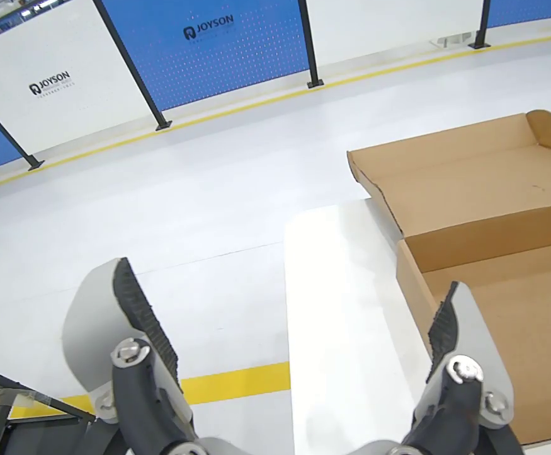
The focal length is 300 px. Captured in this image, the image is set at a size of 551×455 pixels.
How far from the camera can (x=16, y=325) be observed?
1.418 meters

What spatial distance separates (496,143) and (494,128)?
0.029m

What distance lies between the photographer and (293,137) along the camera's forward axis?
2.195 m

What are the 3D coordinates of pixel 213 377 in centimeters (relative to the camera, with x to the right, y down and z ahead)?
(-22.3, 53.2, 102.3)

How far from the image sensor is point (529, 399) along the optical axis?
0.230 m

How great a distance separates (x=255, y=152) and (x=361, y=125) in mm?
742

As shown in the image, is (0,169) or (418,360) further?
(0,169)

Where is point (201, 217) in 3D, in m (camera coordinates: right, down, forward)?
(-0.411, -0.051, 1.731)

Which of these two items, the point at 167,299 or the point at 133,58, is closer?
the point at 167,299

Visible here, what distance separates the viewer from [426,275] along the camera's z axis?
35.3 cm

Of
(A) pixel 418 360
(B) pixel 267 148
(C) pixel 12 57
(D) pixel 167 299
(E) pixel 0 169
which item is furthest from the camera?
(E) pixel 0 169

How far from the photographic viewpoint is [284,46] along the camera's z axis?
8.722 ft

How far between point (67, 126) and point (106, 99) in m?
0.445

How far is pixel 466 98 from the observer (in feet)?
6.726

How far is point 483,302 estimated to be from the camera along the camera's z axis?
312 mm

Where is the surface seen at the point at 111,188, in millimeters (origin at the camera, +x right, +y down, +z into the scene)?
(-1172, -273, 2240)

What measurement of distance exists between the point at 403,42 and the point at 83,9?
2.496 metres

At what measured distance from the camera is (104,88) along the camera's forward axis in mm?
2710

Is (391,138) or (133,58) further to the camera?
(133,58)

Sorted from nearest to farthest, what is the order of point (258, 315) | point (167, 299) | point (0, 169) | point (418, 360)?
point (418, 360) < point (258, 315) < point (167, 299) < point (0, 169)

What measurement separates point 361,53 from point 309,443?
3.018 m

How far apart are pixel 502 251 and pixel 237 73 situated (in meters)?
2.842

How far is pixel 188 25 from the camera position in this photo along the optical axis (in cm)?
251.2
